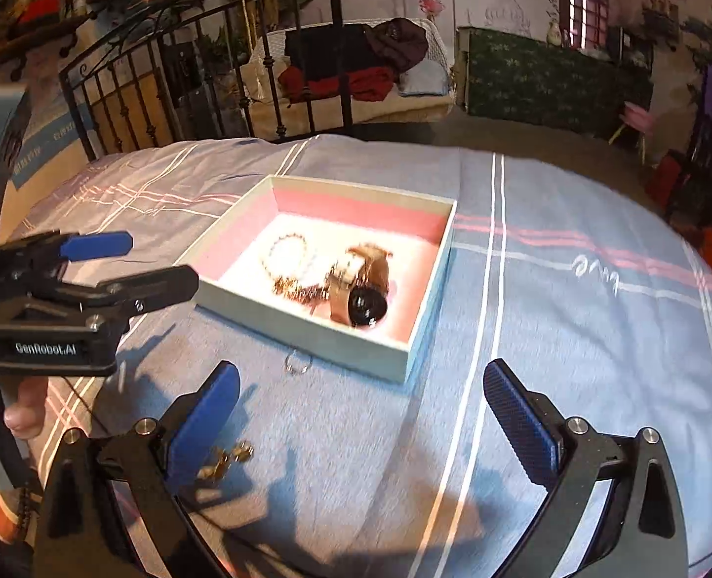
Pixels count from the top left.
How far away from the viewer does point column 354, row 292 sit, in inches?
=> 8.4in
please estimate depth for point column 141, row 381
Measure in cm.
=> 19.6cm
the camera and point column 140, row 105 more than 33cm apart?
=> yep
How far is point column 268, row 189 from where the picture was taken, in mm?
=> 307mm
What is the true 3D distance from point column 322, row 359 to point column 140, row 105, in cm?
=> 126.4cm
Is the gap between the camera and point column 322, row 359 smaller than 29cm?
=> yep
